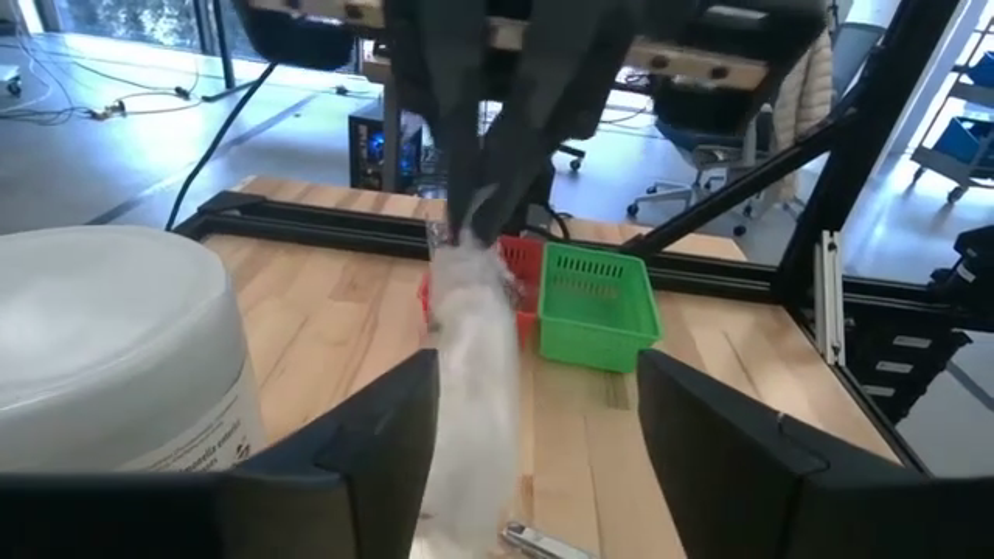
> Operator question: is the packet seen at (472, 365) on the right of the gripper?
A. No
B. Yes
A
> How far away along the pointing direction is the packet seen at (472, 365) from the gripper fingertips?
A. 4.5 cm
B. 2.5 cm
B
